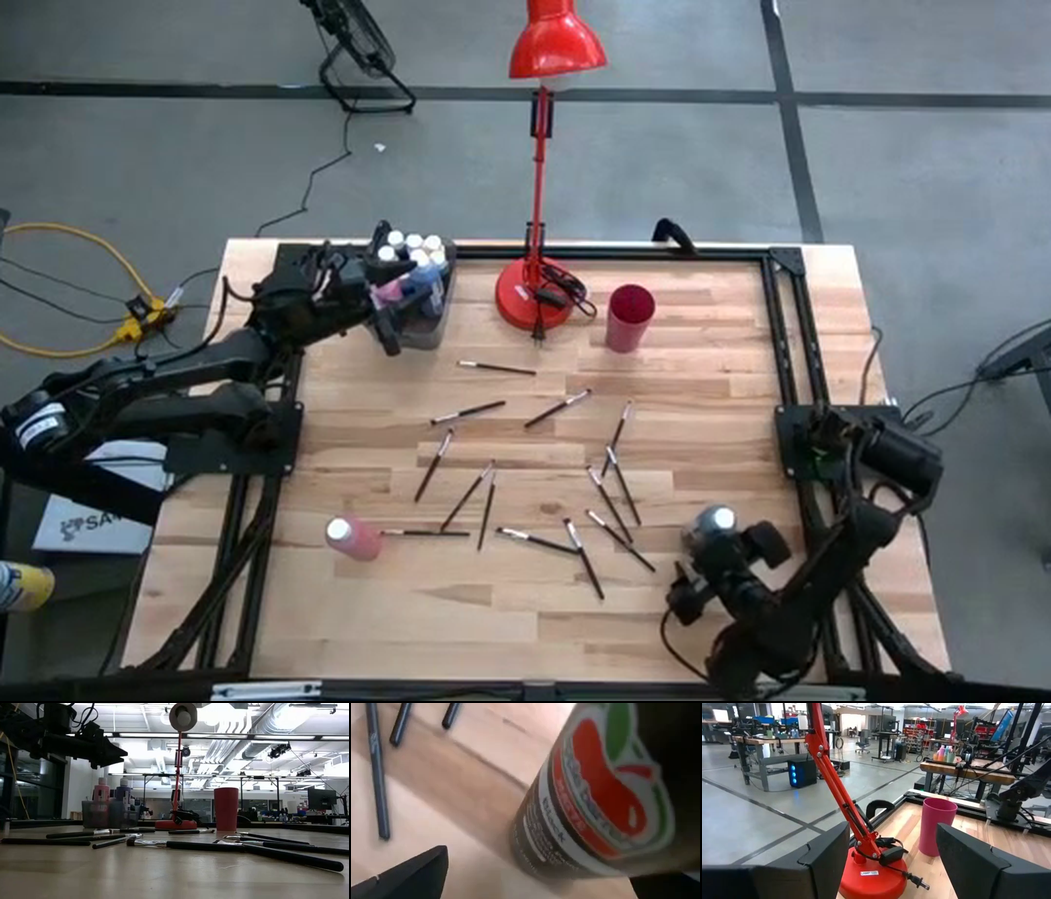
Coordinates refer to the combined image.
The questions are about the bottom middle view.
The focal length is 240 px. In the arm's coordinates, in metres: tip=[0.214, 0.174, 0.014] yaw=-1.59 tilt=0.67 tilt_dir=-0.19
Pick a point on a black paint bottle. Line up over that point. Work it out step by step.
Black paint bottle: pixel (588, 804)
Where the gripper would land: (541, 852)
Offset right in the image ~ 0.000 m
Offset up in the image ~ 0.005 m
Image right, in the arm's axes = (cos(yaw), sin(yaw)) = (cos(-1.59), sin(-1.59)) = (-0.019, -1.000)
Image up, in the arm's axes = (-sin(yaw), cos(yaw)) = (1.000, -0.019)
Move = offset right * image right + offset up * image up = 0.000 * (-0.019, -1.000) + 0.005 * (1.000, -0.019) = (0.005, 0.000) m
Goal = tip + move = (0.214, 0.174) + (0.005, 0.000) = (0.219, 0.174) m
Length of the move = sqrt(0.005**2 + 0.000**2) = 0.005 m
Lined up before the move (within 0.02 m)? 0.005 < 0.02, so yes
